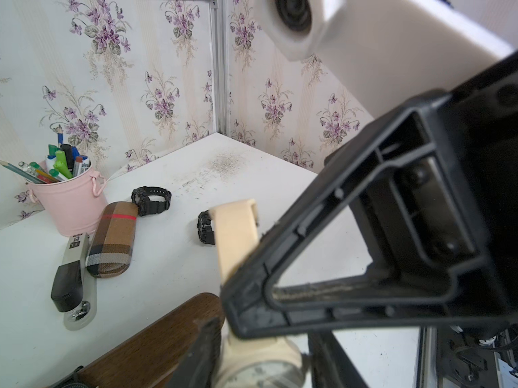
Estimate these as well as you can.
At a constant speed, which of the plaid cylinder at pixel <109, 254> or the beige watch at pixel <260, 371> would the camera reach sooner if heading straight for it?
Answer: the beige watch
Does a tool sliding straight from the beige watch at pixel <260, 371> to the black watch at pixel <147, 206> move toward the image's left edge?
Answer: yes
If the plaid cylinder at pixel <109, 254> and the beige watch at pixel <260, 371> were packed in a box in reverse order from how the photo shows them, which side would the beige watch at pixel <260, 371> be on, right or left?
Answer: left
Suppose a hand presses on the camera-view right side of the black watch at pixel <147, 206> and shoves it sideways; will the black watch at pixel <147, 206> go toward the gripper or away from the gripper?
Answer: away from the gripper
Suppose a radar at the camera lens pinged once. Would the echo off the beige watch at pixel <260, 371> arrive after the echo off the black watch at pixel <147, 206>?
Answer: no
